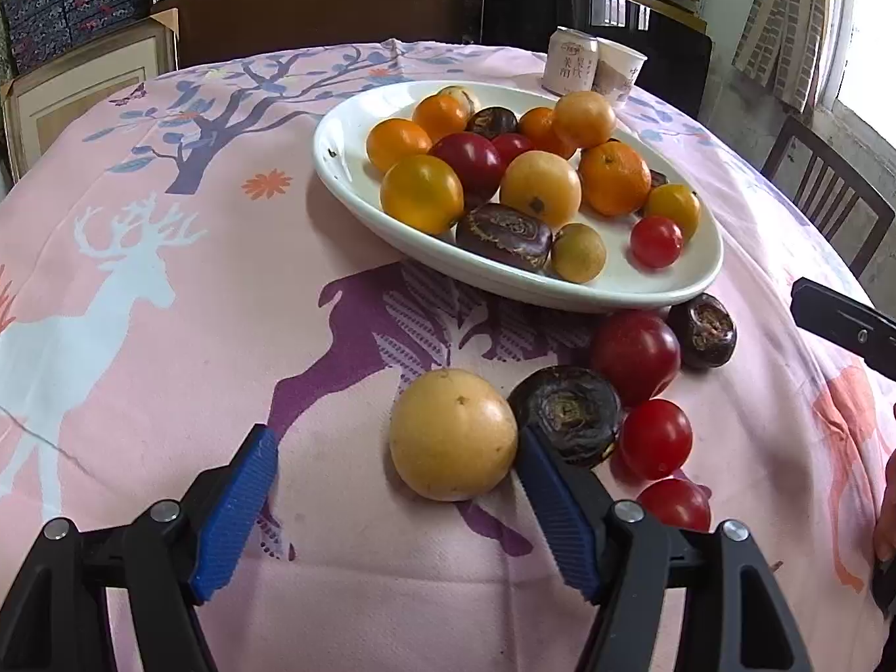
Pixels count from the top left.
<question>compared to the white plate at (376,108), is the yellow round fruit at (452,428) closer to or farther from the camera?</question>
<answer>closer</answer>
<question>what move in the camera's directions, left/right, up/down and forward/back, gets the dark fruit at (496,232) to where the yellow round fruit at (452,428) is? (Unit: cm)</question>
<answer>2.7 cm left; 6.6 cm down; 5.5 cm back</answer>
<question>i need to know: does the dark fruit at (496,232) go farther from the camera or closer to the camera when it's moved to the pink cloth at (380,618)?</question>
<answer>closer</answer>
